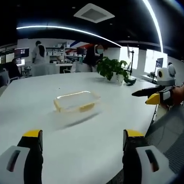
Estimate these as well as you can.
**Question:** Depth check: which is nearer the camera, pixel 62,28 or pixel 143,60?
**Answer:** pixel 62,28

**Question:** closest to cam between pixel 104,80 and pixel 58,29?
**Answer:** pixel 104,80

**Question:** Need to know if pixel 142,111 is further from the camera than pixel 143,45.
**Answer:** no

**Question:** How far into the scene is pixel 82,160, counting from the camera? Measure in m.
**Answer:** 0.15 metres

